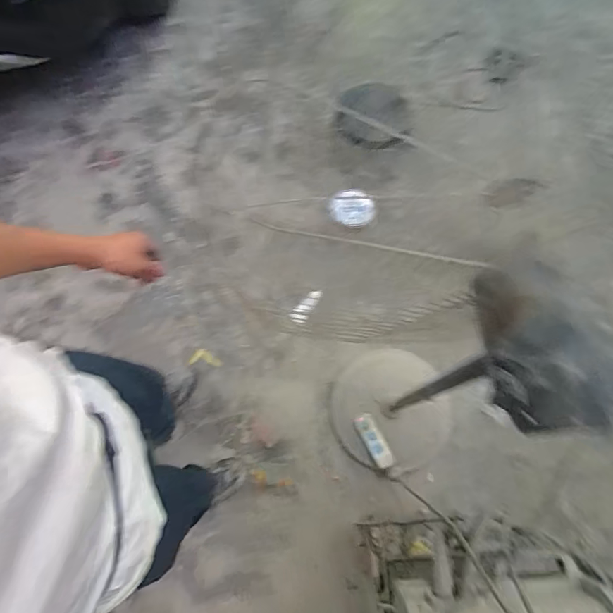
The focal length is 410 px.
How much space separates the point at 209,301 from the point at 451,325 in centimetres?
88.6

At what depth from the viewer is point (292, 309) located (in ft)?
5.147

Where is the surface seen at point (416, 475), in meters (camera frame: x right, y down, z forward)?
(0.356, 0.549, 1.339)

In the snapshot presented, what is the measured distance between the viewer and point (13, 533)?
280mm

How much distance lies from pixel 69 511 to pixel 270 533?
1.128 meters

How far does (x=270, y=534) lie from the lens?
1.328 meters

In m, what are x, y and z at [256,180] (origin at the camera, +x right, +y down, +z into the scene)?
(-0.211, -0.534, 1.748)

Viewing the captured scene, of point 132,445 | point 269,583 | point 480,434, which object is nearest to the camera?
point 132,445

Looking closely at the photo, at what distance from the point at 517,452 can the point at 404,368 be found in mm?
471

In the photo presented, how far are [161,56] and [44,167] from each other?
2.493 ft

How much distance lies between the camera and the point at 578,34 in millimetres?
1696

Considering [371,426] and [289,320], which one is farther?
[289,320]

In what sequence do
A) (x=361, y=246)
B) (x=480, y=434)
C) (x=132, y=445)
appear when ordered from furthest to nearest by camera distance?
(x=361, y=246) → (x=480, y=434) → (x=132, y=445)

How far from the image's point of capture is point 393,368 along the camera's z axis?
142.7 centimetres

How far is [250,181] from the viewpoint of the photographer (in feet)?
5.729

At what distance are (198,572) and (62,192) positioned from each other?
156.3 cm

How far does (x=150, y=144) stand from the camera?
1.744m

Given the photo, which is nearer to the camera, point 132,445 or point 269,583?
point 132,445

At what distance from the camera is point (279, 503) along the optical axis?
4.438 feet

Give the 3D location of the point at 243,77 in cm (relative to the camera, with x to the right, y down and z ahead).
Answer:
(-29.5, -106.9, 192.7)

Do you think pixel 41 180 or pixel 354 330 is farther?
pixel 41 180

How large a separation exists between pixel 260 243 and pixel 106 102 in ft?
3.059

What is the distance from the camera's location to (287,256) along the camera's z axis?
5.353 feet
